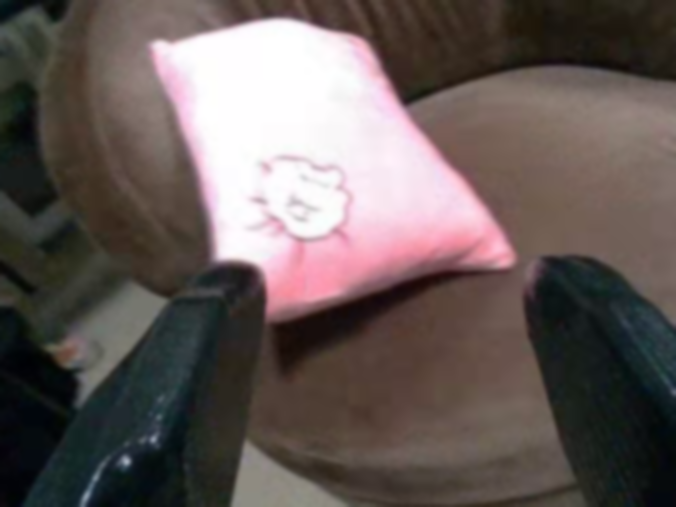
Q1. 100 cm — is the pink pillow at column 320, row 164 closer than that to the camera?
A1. yes

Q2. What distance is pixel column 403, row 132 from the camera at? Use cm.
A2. 55.9

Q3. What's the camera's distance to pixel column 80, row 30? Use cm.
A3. 64.8

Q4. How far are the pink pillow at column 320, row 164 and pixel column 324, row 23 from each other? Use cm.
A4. 34.6

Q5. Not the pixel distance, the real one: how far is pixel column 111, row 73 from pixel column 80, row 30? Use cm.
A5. 7.8

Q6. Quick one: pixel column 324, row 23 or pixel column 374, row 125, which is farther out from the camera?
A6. pixel column 324, row 23

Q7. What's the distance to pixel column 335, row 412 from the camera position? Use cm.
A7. 53.9

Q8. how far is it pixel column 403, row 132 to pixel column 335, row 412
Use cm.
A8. 28.5

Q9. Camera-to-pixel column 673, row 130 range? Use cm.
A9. 59.2

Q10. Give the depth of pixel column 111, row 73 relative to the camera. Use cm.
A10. 62.5

